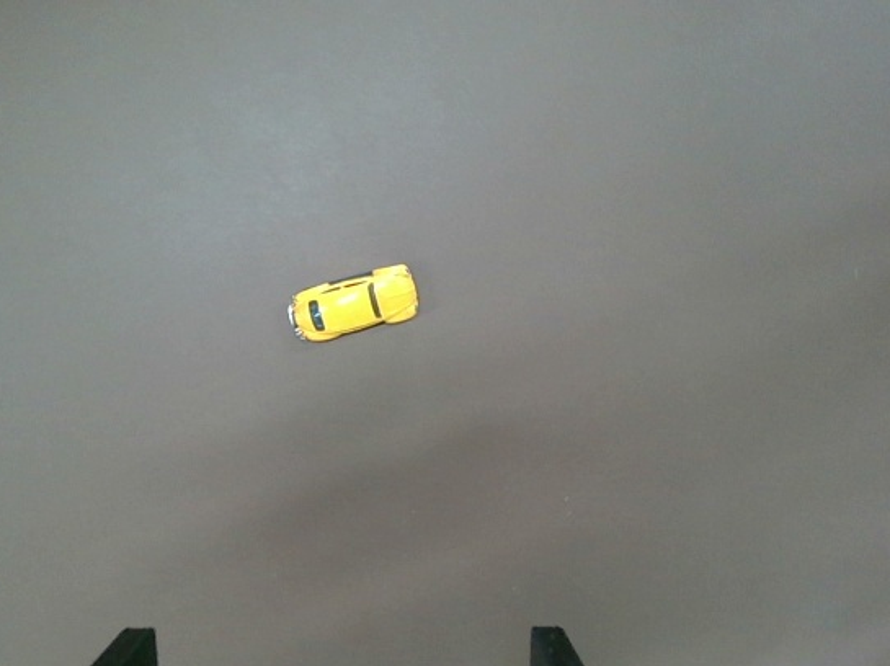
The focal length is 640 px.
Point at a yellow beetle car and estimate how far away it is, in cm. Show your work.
Location: (364, 301)
Edges: (289, 320), (416, 288)
Apparent size = sqrt((416 - 289)**2 + (320 - 288)**2) = 131 px
Actual size ~ 11.2 cm
Distance = focal length * actual size / apparent size = 640 * 11.2 / 131 = 54.7 cm
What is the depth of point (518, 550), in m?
0.62
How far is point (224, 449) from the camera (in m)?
0.57
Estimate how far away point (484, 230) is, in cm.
54.9
